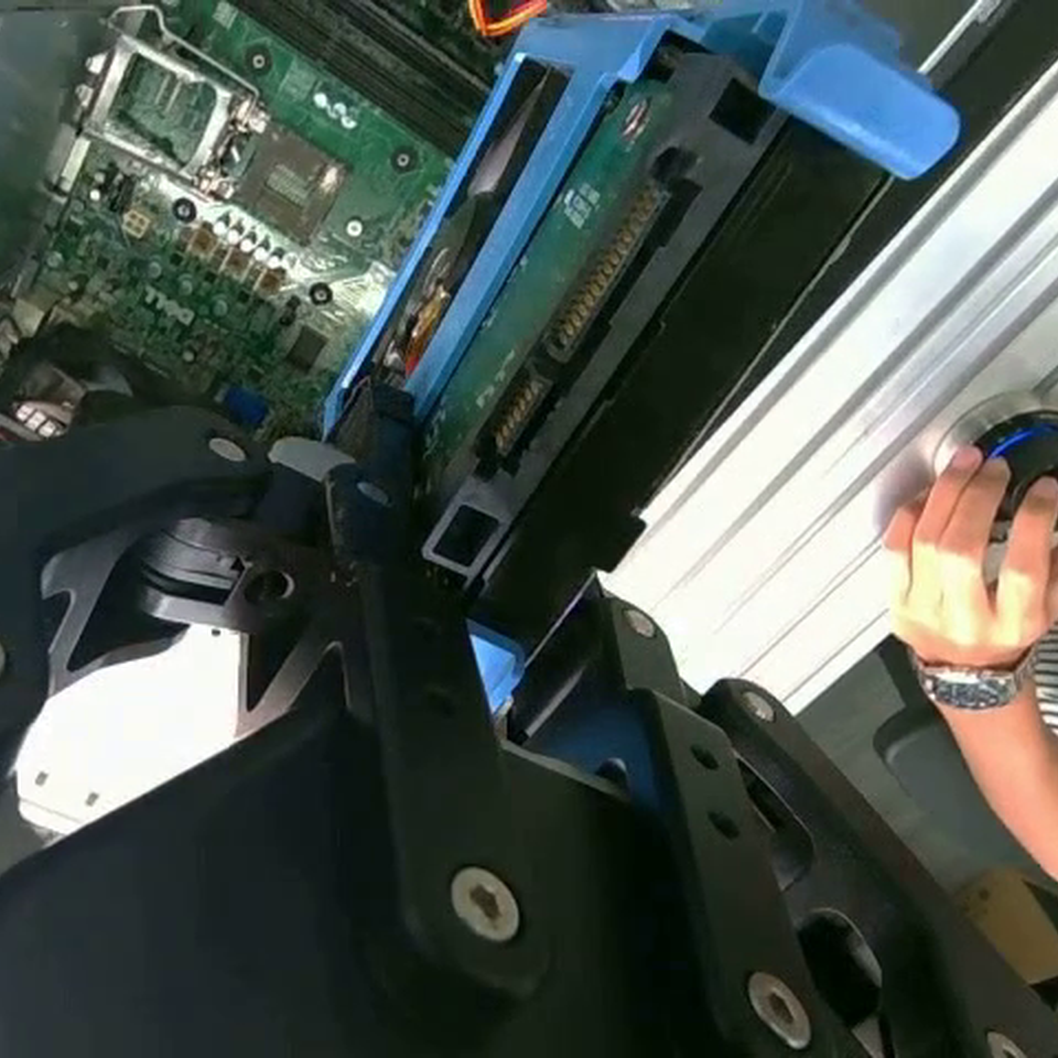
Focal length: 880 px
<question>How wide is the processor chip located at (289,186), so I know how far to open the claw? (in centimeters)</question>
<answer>I'd estimate 4.0 centimeters.</answer>
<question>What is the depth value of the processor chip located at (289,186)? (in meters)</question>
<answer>Looks like 0.404 meters.</answer>
